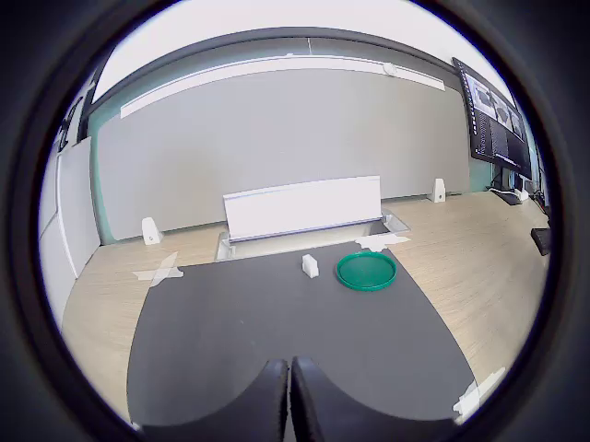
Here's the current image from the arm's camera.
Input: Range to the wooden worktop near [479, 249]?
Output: 35.0 centimeters.
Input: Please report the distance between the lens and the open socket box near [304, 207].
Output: 50.8 centimeters.
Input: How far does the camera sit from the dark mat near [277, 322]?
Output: 28.2 centimeters.
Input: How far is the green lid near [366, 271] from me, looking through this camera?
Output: 35.1 centimeters.
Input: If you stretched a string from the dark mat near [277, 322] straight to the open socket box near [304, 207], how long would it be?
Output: 27.2 centimeters.
